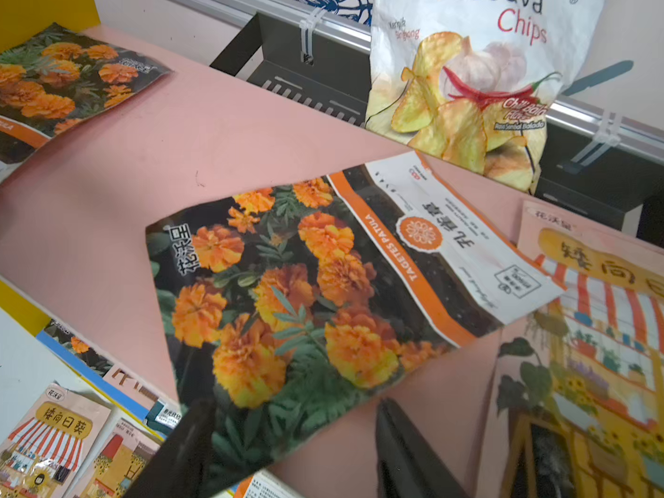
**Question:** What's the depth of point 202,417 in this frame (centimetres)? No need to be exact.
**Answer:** 8 centimetres.

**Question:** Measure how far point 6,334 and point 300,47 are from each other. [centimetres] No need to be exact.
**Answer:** 60 centimetres.

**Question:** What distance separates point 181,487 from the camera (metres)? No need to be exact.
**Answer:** 0.07 metres.

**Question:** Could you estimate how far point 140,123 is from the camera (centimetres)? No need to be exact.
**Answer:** 19 centimetres.

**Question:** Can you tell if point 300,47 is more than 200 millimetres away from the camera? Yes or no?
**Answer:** Yes.

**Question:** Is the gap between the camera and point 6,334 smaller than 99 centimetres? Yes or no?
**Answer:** Yes.

